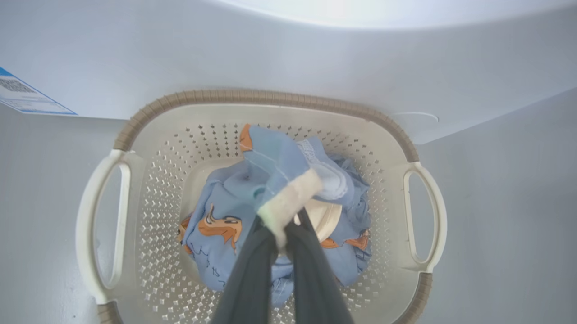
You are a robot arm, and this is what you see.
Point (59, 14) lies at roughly 10.2 cm from the camera.
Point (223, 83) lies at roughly 17.7 cm from the camera.
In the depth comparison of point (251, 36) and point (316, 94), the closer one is point (251, 36).
